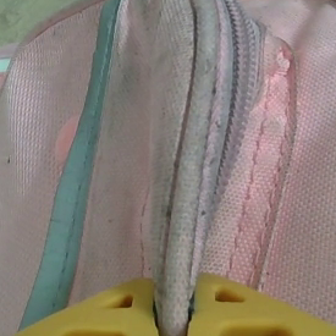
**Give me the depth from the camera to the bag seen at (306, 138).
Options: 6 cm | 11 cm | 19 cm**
11 cm

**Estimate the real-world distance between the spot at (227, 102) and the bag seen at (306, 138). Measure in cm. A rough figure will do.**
3 cm.

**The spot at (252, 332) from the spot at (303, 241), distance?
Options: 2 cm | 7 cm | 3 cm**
3 cm

